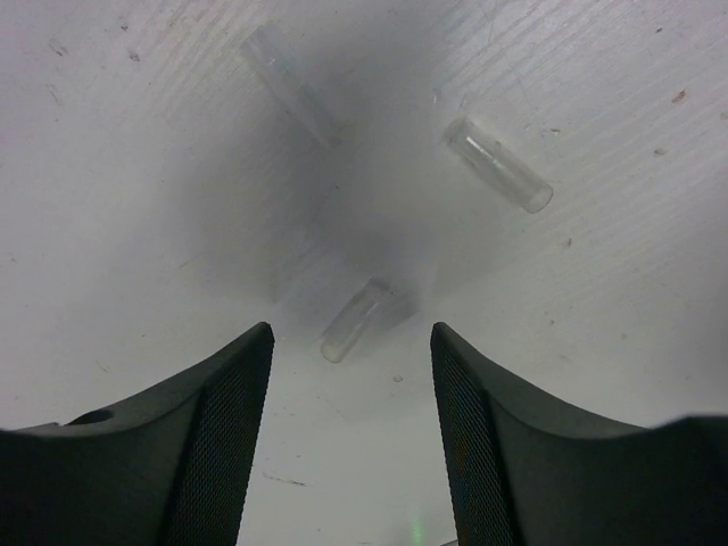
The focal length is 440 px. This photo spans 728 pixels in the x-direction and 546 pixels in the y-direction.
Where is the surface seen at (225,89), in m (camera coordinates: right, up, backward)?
(-0.038, 0.049, -0.116)

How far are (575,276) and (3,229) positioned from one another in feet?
0.627

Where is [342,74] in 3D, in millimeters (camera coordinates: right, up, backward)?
(-7, 52, -114)

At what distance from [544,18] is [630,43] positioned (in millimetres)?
24

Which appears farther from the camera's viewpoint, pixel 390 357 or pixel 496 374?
pixel 390 357

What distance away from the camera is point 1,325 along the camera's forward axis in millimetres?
166

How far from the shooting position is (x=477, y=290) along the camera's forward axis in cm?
15.9

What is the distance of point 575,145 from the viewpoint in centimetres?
12.7

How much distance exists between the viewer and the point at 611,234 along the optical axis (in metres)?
0.145

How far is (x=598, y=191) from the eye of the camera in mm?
136

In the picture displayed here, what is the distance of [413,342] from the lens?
0.174 meters

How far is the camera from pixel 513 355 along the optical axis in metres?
0.180

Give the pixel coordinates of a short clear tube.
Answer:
[355, 321]

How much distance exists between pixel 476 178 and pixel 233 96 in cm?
7.2

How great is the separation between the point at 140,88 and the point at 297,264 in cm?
6.8

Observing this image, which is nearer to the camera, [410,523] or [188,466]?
[188,466]

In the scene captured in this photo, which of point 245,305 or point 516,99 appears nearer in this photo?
point 516,99

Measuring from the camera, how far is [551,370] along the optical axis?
0.186 meters
